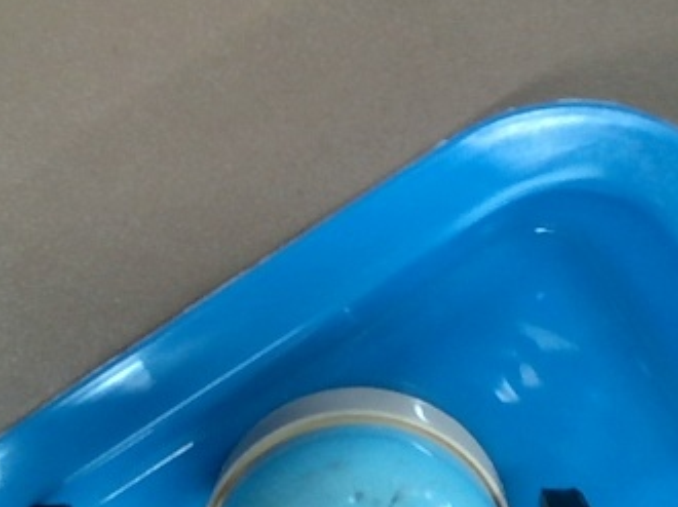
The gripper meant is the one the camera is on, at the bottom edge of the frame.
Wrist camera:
Prompt: Required end-effector translation to the tray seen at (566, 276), in centimeters? Use a full sentence.
Response: Relative to the jaws and in their own frame, the tray is 5 cm to the right, 5 cm up and 0 cm forward.

